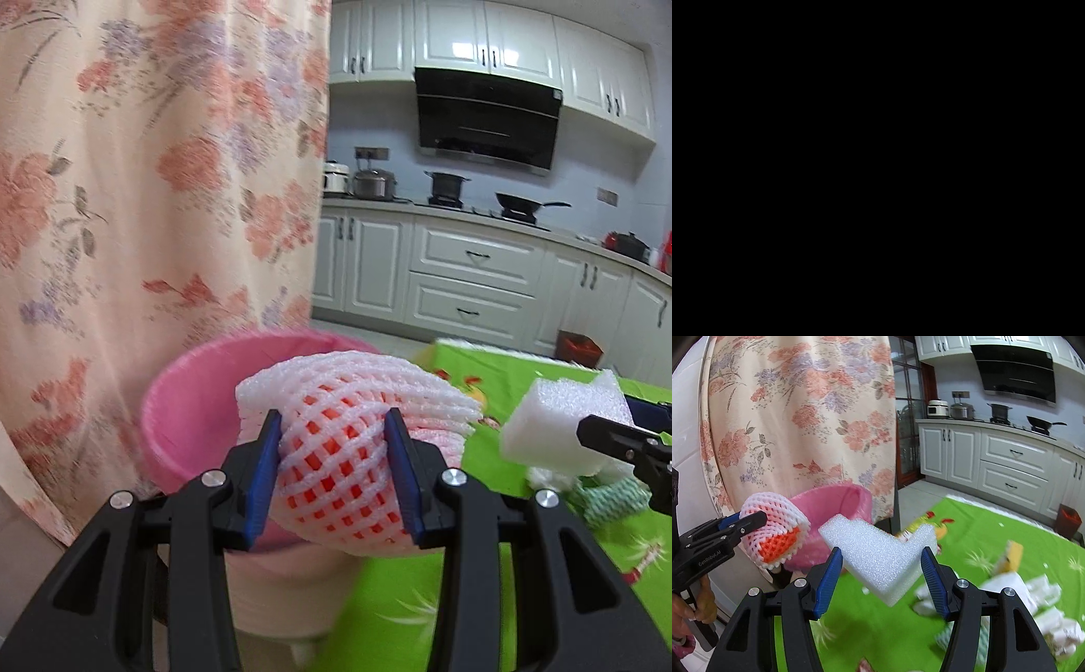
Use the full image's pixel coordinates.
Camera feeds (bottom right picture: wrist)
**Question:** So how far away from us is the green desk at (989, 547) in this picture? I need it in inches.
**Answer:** Measured from the camera, the green desk at (989, 547) is 10.2 in away.

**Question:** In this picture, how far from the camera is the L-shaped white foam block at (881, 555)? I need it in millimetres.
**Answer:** Measured from the camera, the L-shaped white foam block at (881, 555) is 110 mm away.

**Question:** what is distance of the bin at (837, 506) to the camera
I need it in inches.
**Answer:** The distance between the lens and the bin at (837, 506) is 18.0 in.

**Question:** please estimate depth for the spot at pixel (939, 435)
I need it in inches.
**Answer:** In camera coordinates, the spot at pixel (939, 435) has a depth of 63.3 in.

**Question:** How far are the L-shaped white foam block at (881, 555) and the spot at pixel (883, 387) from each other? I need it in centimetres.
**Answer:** The Euclidean distance from the L-shaped white foam block at (881, 555) to the spot at pixel (883, 387) measures 64.1 cm.

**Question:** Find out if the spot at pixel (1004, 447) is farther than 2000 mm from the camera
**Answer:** no

